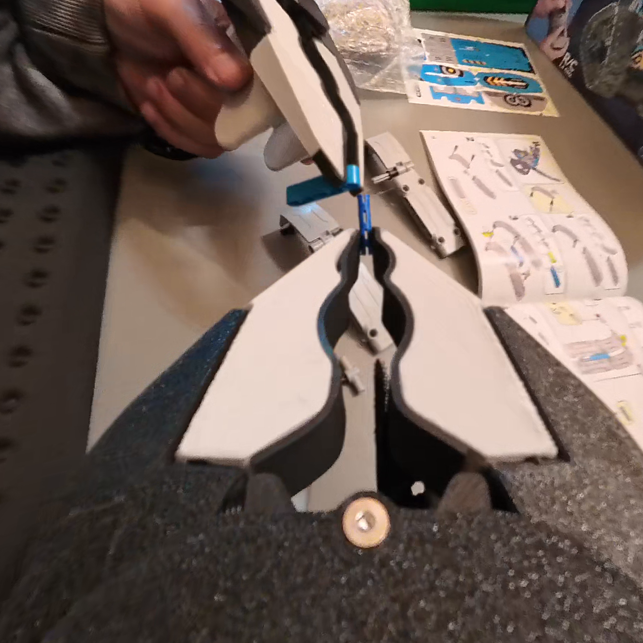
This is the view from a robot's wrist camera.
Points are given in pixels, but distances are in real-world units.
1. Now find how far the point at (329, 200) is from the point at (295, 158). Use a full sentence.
The real-world distance between the point at (295, 158) and the point at (329, 200) is approximately 96 millimeters.
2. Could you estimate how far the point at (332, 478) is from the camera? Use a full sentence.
The z-distance from the camera to the point at (332, 478) is 222 millimeters.
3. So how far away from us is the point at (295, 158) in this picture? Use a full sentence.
From the lens, the point at (295, 158) is about 200 millimeters away.
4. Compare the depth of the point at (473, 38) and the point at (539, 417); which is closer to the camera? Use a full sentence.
When the point at (473, 38) and the point at (539, 417) are compared by distance to the camera, the closer is the point at (539, 417).
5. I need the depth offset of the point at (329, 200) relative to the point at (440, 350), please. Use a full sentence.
Along the optical axis, the point at (329, 200) is offset behind the point at (440, 350) by 211 millimeters.
